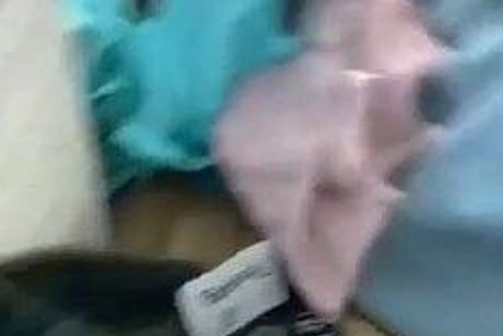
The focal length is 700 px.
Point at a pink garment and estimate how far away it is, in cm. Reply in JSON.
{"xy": [324, 133], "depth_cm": 33.3}
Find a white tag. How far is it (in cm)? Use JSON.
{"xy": [237, 291], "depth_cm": 32.7}
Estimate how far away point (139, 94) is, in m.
0.359
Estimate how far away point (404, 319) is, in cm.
36.0
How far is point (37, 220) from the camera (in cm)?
28.1
